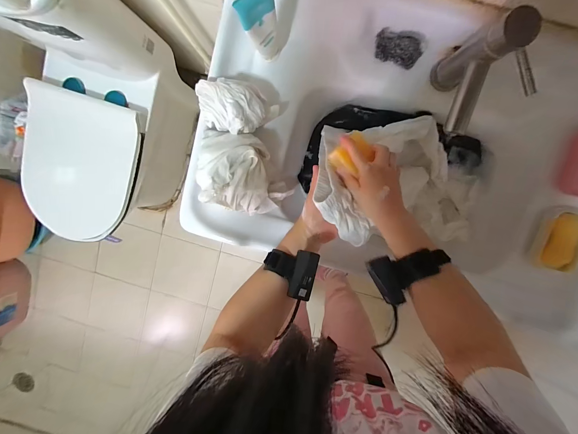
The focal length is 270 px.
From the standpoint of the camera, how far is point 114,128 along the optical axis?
3.555 ft

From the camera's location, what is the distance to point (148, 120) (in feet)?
2.686

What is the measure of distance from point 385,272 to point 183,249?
1223mm

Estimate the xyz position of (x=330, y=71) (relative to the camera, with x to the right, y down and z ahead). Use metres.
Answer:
(0.077, -0.270, 0.497)

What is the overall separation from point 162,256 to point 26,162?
652mm

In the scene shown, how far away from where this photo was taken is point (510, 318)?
54.1 cm

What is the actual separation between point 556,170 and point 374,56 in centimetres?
40.2

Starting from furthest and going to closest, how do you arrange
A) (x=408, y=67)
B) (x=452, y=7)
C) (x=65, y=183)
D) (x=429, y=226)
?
1. (x=65, y=183)
2. (x=429, y=226)
3. (x=408, y=67)
4. (x=452, y=7)

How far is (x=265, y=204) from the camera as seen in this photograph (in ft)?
1.646

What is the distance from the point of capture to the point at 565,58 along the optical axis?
42.9 cm

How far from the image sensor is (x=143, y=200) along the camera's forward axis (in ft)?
3.965

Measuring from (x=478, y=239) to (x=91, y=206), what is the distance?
126.7 centimetres

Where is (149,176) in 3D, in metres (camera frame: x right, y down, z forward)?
(-0.614, -0.179, 1.181)

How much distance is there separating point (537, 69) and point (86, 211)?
4.421ft

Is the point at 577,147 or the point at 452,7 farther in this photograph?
the point at 577,147

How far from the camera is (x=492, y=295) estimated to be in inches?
21.84

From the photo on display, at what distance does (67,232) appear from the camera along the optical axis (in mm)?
973

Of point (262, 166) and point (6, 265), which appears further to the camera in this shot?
point (6, 265)

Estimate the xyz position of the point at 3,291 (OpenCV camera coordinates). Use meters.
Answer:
(-1.272, 0.333, 1.192)

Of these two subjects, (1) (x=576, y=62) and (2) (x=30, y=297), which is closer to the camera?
(1) (x=576, y=62)

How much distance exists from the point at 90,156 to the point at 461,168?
4.025ft

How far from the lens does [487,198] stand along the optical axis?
56.0cm

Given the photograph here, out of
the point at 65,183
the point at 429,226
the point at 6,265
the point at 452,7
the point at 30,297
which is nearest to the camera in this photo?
the point at 452,7
